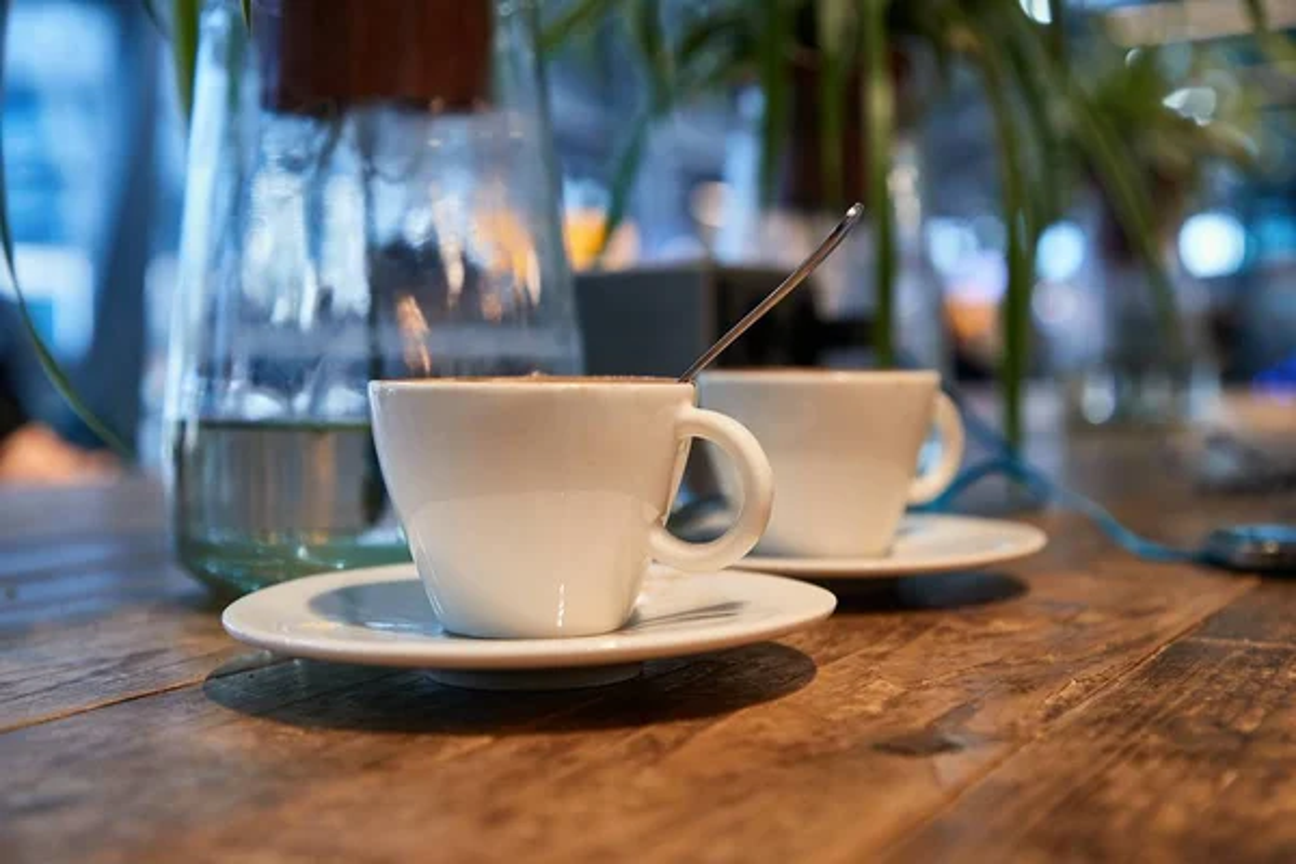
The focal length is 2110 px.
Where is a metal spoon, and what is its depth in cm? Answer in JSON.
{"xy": [778, 292], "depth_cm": 53.4}
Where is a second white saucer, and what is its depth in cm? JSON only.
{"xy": [919, 549], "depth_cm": 66.2}
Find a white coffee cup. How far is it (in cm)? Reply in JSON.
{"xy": [551, 495], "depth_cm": 50.0}
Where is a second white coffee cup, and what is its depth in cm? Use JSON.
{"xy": [839, 452], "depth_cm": 62.8}
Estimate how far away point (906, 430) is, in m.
0.631
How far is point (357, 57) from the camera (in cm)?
61.1
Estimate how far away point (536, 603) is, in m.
0.509
